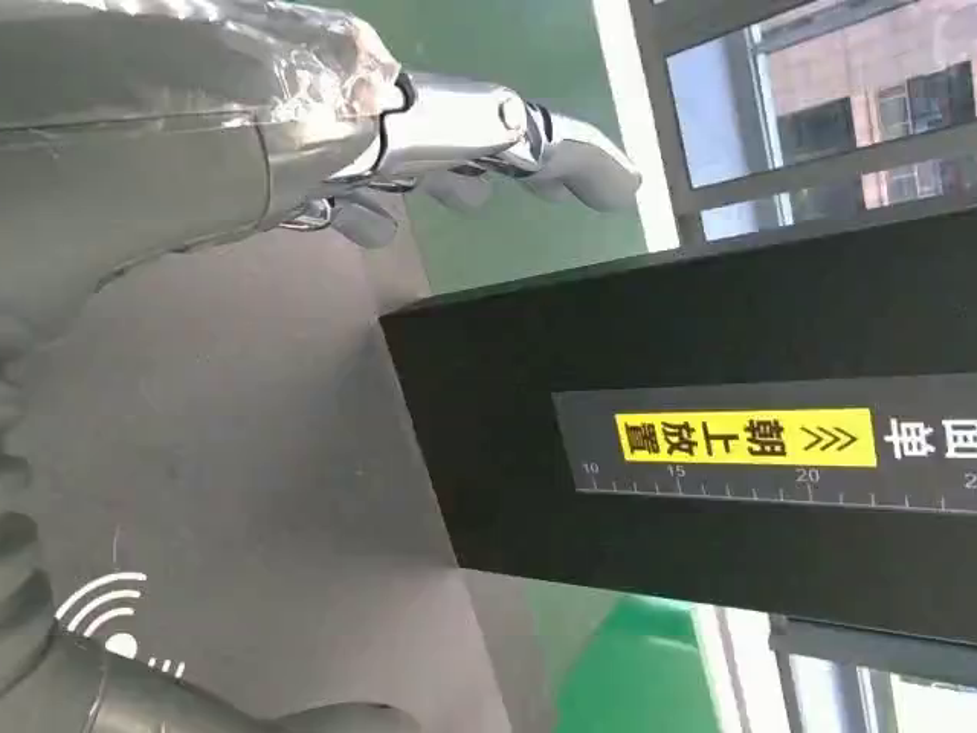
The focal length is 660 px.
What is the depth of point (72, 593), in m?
0.202
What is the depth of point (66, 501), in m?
0.203
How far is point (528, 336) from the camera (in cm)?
26.3
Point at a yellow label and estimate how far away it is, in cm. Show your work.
Location: (742, 435)
Opposite edges: (619, 437), (873, 437)
Size in pixels = 873 - 619 = 254 px
Real size ≈ 8.5 cm
Depth = focal length · real size / size in pixels = 660 · 8.5 / 254 = 22.1 cm
